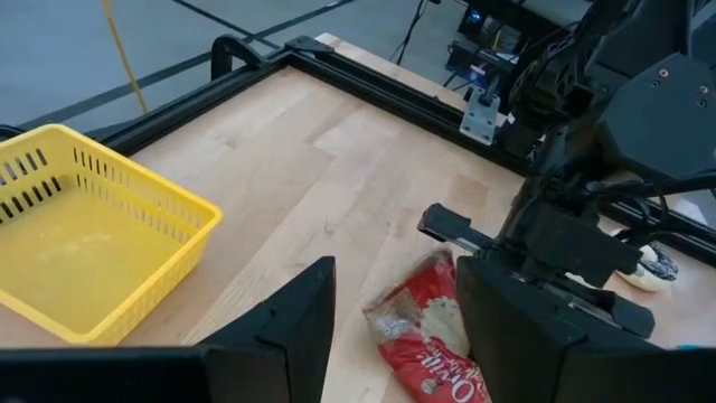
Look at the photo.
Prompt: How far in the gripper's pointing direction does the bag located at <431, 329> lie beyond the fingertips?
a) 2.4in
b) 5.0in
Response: b) 5.0in

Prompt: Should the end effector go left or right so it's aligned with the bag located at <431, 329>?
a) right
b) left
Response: a) right

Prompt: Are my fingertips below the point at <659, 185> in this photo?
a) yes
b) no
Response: a) yes

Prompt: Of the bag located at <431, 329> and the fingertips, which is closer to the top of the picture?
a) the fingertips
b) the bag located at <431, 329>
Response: a) the fingertips

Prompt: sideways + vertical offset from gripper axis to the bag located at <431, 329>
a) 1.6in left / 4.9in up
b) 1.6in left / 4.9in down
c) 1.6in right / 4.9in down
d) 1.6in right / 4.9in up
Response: c) 1.6in right / 4.9in down

